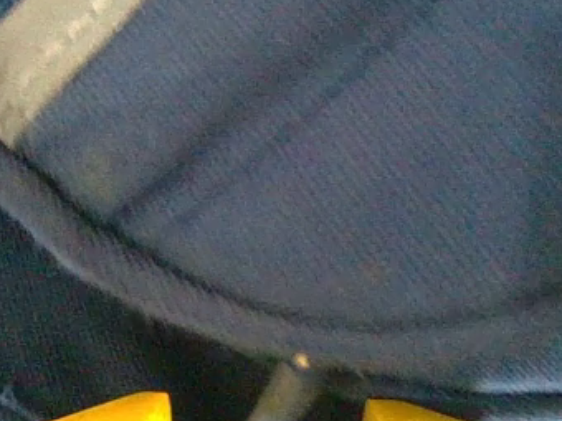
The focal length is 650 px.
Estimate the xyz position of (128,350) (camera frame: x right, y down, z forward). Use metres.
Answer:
(-0.024, 0.022, 0.103)

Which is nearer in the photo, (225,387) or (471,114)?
(471,114)

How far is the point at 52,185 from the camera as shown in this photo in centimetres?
8.7

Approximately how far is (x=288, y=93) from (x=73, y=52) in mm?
28

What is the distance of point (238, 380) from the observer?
10.1cm

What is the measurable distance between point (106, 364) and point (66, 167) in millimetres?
34

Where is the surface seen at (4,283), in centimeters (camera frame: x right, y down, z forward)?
(-4.4, 1.2, 10.3)

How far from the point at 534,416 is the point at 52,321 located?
0.236 feet

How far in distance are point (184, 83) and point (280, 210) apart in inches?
0.78

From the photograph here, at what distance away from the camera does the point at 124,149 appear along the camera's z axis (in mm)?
83

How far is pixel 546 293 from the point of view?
0.259 ft

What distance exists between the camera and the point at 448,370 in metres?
0.083

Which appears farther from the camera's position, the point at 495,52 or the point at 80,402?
the point at 80,402

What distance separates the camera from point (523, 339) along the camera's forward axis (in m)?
0.079

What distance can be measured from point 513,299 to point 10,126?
2.67 inches

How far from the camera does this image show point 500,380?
0.084 meters

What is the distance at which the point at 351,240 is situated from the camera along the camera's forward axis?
0.265 ft

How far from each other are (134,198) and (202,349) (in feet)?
0.096

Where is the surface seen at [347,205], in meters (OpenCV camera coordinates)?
(0.008, -0.001, 0.080)

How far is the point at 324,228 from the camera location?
81 mm

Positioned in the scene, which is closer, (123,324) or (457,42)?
(457,42)
